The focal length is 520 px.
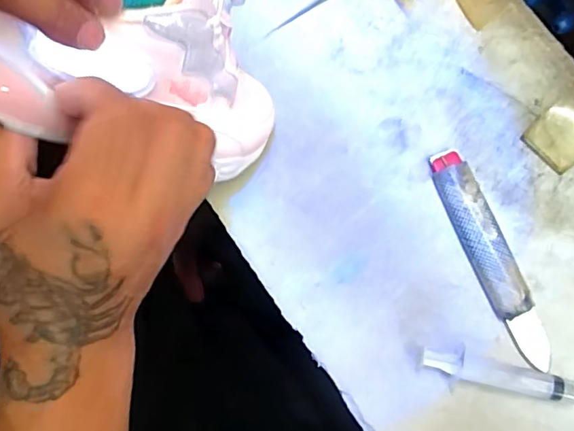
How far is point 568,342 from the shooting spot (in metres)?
0.356

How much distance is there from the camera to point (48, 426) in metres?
0.240

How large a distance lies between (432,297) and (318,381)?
19.9 cm

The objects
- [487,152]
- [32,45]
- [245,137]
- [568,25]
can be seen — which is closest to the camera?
[32,45]

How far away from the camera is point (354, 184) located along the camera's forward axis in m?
0.389

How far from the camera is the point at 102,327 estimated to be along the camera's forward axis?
0.813 feet

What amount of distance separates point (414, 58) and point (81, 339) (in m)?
0.309

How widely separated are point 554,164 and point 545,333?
12.5cm

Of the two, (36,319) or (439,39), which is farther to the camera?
(439,39)

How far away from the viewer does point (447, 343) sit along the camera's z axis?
1.182 ft

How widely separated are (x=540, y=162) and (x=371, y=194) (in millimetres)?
131

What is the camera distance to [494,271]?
0.358m

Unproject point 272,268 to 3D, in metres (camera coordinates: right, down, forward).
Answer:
(-0.010, 0.038, 0.380)

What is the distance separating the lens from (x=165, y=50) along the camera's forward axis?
260 mm

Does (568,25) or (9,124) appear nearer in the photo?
(9,124)

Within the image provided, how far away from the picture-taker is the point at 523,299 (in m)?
0.351

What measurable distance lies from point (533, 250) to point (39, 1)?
1.108 ft

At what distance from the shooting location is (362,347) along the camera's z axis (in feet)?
1.197

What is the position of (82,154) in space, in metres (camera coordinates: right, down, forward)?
(-0.083, -0.025, 0.218)

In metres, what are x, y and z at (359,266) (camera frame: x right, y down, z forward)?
(0.053, 0.037, 0.378)

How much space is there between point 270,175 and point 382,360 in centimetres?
15.8

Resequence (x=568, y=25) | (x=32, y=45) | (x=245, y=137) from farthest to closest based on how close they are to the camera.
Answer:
(x=568, y=25) > (x=245, y=137) > (x=32, y=45)

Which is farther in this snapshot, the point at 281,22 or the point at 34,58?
the point at 281,22
